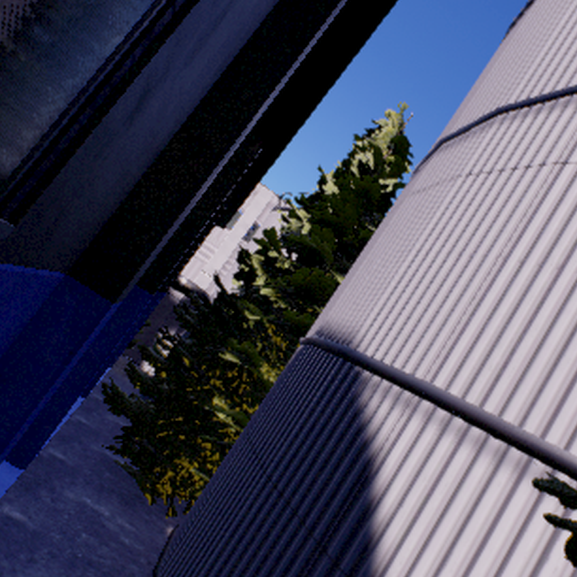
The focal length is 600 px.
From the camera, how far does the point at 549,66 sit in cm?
591

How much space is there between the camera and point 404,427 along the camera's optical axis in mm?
4441

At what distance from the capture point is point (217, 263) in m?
43.5

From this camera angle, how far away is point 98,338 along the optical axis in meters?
15.8

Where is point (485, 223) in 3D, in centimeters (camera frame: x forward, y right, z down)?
(515, 177, -58)

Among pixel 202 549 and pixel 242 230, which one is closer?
pixel 202 549

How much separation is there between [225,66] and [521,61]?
11.3 feet

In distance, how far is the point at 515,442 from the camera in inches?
142

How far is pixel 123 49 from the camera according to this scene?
3.54 m

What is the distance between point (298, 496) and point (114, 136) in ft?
10.3

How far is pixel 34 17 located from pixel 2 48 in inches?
7.0

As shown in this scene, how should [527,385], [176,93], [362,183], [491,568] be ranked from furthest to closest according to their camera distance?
[362,183] → [176,93] → [527,385] → [491,568]

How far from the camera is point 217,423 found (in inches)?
768

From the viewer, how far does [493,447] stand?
12.3 feet

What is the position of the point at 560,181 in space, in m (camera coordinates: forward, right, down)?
(4.60, 2.22, -0.86)

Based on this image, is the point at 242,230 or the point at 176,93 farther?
the point at 242,230

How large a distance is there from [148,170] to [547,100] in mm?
3960

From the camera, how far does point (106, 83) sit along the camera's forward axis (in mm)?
3558

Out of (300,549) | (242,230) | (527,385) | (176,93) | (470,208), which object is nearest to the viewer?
(527,385)

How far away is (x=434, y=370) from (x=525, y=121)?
2821 millimetres

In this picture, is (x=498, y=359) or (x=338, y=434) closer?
(x=498, y=359)

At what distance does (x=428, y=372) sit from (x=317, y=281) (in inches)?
549

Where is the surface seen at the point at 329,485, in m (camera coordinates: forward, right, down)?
(4.80, 0.35, 1.56)
